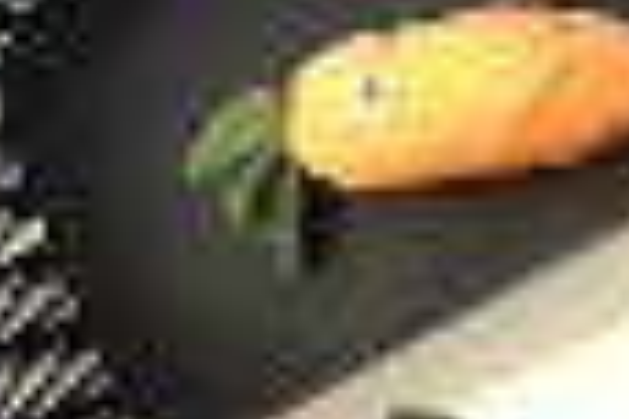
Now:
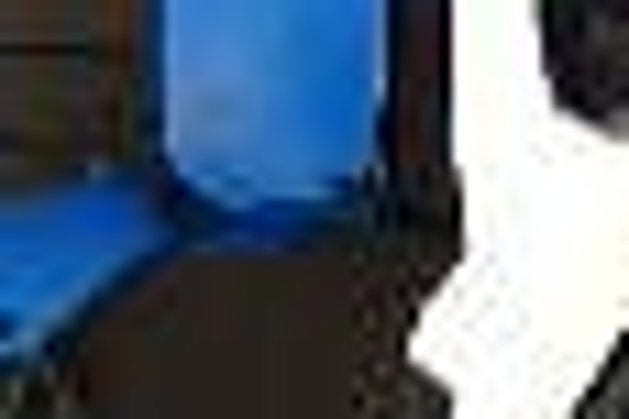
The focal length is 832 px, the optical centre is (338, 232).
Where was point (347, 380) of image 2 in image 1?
out of view
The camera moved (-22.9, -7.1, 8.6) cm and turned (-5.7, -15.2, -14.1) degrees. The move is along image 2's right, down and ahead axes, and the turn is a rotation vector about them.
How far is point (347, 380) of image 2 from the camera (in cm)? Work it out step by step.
Match in image 1: out of view, so can't triangulate
Depth by eye ≈ 167.6 cm
